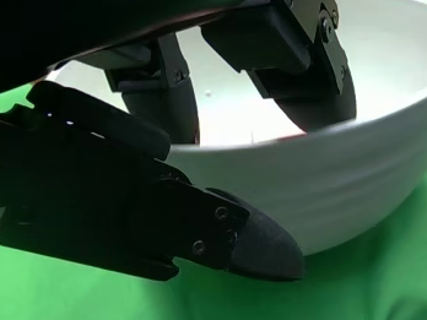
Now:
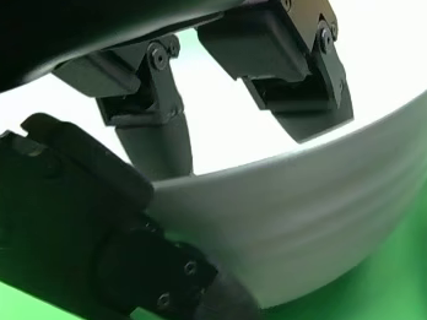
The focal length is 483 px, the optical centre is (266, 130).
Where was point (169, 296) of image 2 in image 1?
on the gripper
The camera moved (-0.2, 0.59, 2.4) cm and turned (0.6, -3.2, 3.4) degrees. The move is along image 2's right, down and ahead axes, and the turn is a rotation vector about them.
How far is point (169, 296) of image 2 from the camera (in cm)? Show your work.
Same point in image 1: it moves with the camera, so can't triangulate
Depth by eye ~ 8.5 cm
